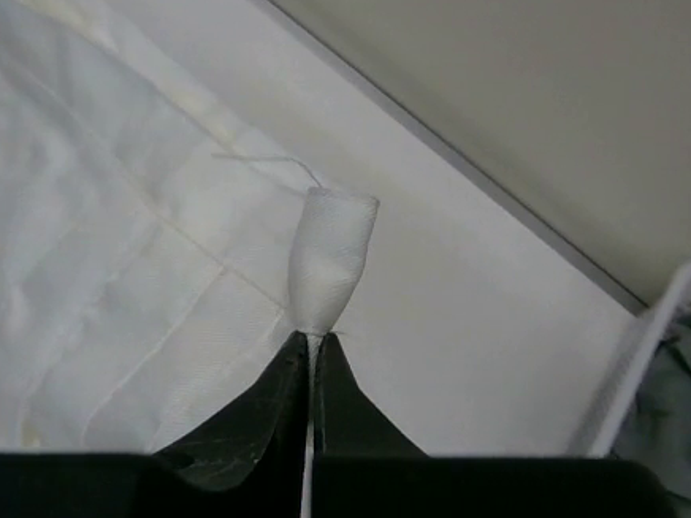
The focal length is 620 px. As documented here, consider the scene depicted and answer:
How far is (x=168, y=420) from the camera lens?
19.76 inches

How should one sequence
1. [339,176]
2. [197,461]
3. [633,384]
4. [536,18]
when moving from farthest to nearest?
[339,176], [633,384], [536,18], [197,461]

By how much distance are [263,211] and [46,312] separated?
205 millimetres

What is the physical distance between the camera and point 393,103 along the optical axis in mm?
696

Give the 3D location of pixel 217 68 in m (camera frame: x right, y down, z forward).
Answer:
(-0.132, -0.196, 0.640)

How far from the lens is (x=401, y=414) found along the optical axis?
1.941 ft

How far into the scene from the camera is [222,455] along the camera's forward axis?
7.6 cm

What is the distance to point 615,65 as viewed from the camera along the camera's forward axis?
1.680 feet

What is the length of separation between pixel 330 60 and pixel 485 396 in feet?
1.294

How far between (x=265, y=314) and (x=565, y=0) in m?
0.358

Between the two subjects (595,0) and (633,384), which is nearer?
(595,0)

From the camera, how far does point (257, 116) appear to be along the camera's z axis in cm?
63.8

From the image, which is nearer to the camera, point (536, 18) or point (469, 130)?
point (536, 18)

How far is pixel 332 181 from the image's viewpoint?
25.32 inches

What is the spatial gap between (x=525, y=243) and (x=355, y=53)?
0.282m

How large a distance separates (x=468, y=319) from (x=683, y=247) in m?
0.227

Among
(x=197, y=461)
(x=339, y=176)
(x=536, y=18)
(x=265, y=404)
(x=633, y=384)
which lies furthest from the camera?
(x=339, y=176)

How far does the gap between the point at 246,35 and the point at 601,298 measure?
0.488 metres

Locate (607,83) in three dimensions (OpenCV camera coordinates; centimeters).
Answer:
(22.3, -15.0, 53.0)

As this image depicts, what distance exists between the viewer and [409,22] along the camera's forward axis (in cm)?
60.5

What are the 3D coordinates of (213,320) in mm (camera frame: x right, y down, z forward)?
(-114, 53, 536)

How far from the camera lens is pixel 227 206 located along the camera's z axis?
0.570 metres

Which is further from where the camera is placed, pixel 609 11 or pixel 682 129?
pixel 682 129
